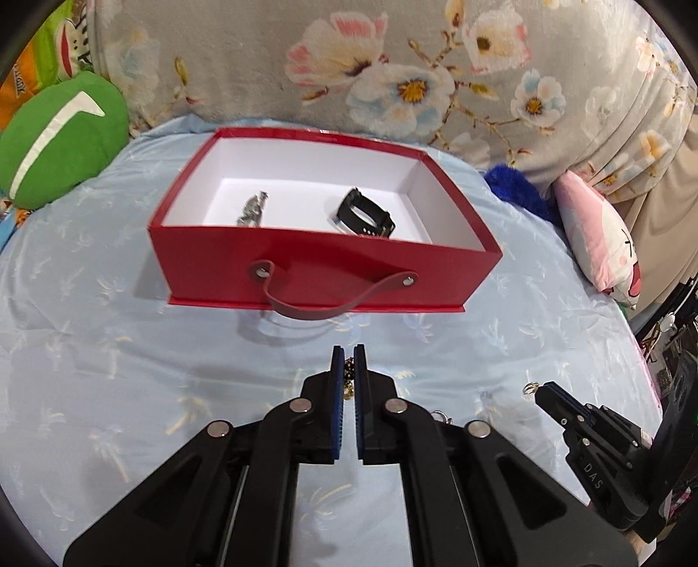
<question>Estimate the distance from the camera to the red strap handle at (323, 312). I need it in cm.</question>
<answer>19.9 cm</answer>
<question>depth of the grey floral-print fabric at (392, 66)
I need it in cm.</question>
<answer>39.0 cm</answer>
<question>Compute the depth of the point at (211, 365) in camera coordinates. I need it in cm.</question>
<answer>19.6 cm</answer>
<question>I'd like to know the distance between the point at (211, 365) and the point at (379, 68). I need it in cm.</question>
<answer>55.7 cm</answer>
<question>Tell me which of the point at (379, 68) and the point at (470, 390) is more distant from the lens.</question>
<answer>The point at (379, 68)</answer>
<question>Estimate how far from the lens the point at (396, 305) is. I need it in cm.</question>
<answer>27.8 cm</answer>
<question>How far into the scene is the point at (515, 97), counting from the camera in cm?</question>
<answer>40.9 cm</answer>
